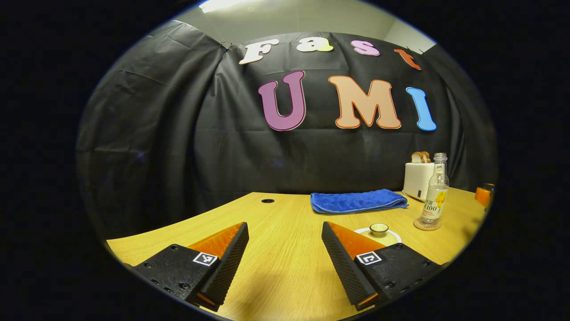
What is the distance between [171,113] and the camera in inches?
21.78

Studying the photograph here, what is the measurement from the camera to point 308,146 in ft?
2.070

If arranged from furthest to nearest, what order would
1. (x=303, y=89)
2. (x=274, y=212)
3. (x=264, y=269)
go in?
(x=303, y=89)
(x=274, y=212)
(x=264, y=269)

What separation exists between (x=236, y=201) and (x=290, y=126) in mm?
445

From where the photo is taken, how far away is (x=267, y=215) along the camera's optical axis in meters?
0.409

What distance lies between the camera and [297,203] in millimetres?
521

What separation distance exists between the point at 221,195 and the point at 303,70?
0.902 metres

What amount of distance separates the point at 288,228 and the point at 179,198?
69.7 cm

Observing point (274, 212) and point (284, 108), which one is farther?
point (284, 108)

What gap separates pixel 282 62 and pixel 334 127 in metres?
0.543

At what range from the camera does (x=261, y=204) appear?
1.684 feet

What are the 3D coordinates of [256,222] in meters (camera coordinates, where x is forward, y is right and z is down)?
(0.353, -0.076, 0.176)

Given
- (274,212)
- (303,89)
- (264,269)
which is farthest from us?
(303,89)

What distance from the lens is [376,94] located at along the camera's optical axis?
51.3 cm

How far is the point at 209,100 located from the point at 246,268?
91.2 cm

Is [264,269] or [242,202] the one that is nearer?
[264,269]

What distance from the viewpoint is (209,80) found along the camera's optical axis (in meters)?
0.704

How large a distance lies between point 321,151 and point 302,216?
348mm

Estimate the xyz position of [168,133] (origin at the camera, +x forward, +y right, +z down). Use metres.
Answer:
(0.565, -0.618, -0.196)

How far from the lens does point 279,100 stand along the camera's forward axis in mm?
644

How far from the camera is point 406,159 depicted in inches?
19.93

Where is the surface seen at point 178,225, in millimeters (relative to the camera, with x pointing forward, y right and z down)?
(275, -284, 185)
